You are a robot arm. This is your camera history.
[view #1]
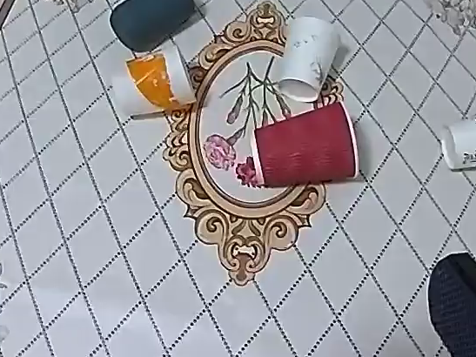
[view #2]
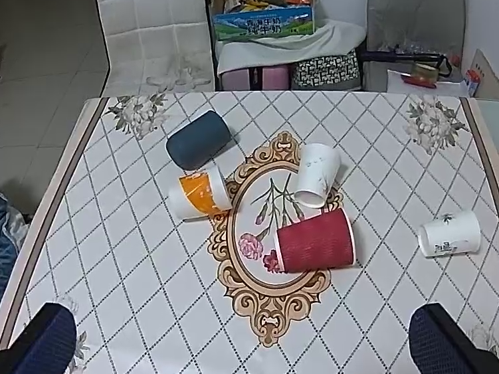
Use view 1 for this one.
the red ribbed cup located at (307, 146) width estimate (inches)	2.9
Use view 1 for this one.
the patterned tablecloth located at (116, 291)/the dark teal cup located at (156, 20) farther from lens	dark teal cup
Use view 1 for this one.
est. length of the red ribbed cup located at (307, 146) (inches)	4.2
